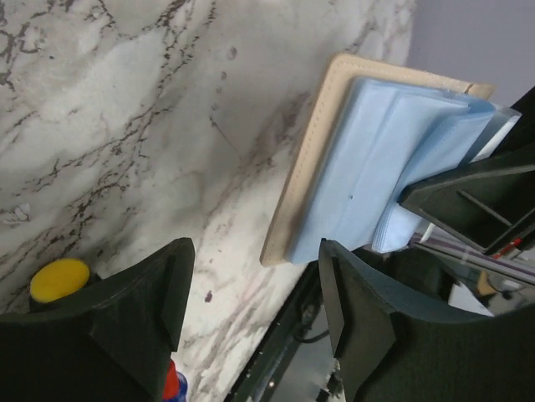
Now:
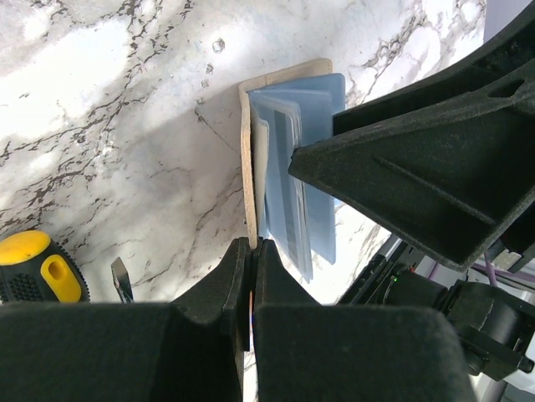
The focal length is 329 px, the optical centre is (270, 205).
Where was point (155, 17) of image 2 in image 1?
[185, 28]
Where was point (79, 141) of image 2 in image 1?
[117, 153]
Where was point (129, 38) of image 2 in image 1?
[164, 49]
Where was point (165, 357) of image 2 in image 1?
on the gripper
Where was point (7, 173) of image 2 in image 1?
[55, 191]
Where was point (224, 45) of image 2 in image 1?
[236, 53]
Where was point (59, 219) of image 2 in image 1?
[96, 231]
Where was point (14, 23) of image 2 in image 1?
[69, 38]
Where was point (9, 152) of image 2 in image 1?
[57, 170]
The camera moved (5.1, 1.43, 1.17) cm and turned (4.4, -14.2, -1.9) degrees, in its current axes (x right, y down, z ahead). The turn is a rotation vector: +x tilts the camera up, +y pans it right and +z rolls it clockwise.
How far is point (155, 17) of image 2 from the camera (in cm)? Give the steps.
In image 1: (185, 28)
Lens distortion: small
Corrected for the turn = (185, 28) rotated by (-4.4, 14.2, 1.9) degrees = (275, 63)
Parallax in x = 275 - 155 = 120 px
Pixels from centre = 275 - 270 = 5 px
Depth = (focal length * move right - pixels from centre * move ahead) / parallax = (329 * 5.1 - 5 * 1.17) / 120 = (1677.9 - 5.85) / 120 = 1672.05 / 120 = 13.9 cm
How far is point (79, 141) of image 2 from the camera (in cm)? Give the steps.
In image 1: (117, 153)
Lens distortion: small
Corrected for the turn = (117, 153) rotated by (-4.4, 14.2, 1.9) degrees = (210, 178)
Parallax in x = 210 - 79 = 131 px
Pixels from centre = 210 - 270 = -60 px
Depth = (focal length * move right - pixels from centre * move ahead) / parallax = (329 * 5.1 - (-60) * 1.17) / 131 = (1677.9 - (-70.2)) / 131 = 1748.1 / 131 = 13.3 cm
